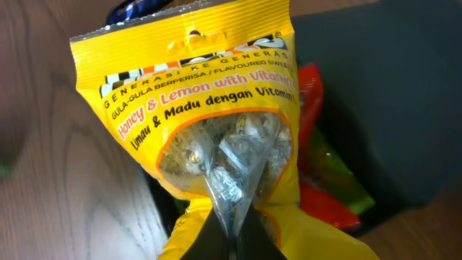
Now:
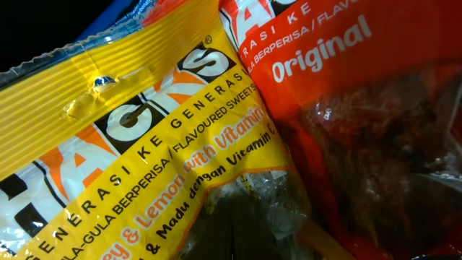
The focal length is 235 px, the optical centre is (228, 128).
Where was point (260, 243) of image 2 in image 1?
on the gripper
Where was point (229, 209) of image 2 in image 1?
on the gripper
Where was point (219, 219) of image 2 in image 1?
on the gripper
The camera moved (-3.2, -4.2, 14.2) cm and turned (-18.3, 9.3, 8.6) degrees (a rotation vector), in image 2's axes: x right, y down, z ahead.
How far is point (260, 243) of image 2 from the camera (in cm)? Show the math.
In image 1: it moves with the camera, so can't triangulate
Estimated depth ≈ 5.9 cm
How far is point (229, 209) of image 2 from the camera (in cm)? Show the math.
In image 1: it moves with the camera, so can't triangulate
Estimated depth ≈ 7.9 cm
